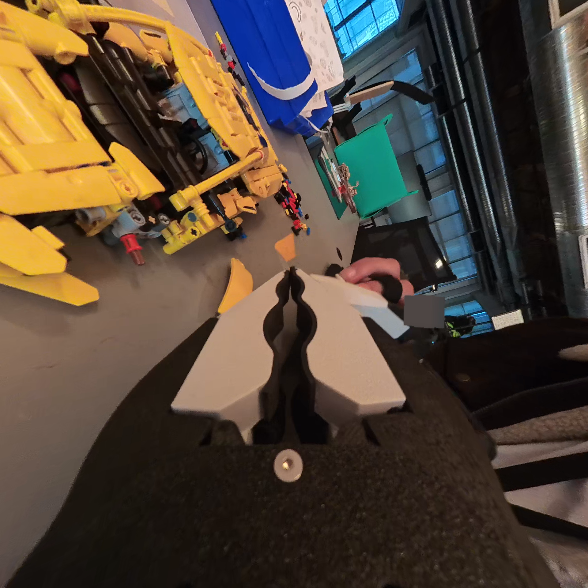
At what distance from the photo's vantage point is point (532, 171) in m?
4.111

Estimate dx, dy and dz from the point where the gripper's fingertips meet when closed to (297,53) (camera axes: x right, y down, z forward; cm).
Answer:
(0.6, -35.6, 22.7)

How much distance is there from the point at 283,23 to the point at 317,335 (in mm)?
507

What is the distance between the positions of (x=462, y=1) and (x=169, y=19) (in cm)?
615.3

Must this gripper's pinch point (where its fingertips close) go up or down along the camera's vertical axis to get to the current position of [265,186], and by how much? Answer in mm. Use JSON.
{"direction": "up", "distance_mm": 84}

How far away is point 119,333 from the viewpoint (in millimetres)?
122

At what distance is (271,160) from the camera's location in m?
0.248

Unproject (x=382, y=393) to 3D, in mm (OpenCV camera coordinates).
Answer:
(24, 27, 68)

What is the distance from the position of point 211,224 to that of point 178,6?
0.336 m

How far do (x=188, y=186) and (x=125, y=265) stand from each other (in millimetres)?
55

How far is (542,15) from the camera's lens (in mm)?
2222

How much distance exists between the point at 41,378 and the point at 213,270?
0.119 meters

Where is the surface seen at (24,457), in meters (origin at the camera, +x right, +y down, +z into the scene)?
(-0.092, 0.056, 0.084)

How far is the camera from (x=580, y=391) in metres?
0.261

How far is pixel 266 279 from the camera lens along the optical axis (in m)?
0.264

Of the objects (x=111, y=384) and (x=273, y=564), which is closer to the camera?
(x=273, y=564)

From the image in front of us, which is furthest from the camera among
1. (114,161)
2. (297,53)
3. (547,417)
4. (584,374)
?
(297,53)

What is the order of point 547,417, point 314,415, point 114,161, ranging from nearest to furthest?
point 114,161 < point 314,415 < point 547,417

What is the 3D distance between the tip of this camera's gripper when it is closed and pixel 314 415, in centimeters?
13.6

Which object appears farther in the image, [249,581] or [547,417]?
[547,417]

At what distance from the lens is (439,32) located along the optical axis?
455.6cm

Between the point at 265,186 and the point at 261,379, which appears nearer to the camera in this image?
the point at 261,379

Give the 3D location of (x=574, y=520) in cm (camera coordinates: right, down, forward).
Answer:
(23.2, 18.8, 20.4)

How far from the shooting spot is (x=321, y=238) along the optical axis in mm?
508

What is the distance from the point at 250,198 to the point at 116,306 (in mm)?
123

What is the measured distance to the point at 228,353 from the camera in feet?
0.262

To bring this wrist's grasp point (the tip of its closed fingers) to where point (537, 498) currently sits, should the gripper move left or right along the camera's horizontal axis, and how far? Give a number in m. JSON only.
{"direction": "right", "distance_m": 0.220}
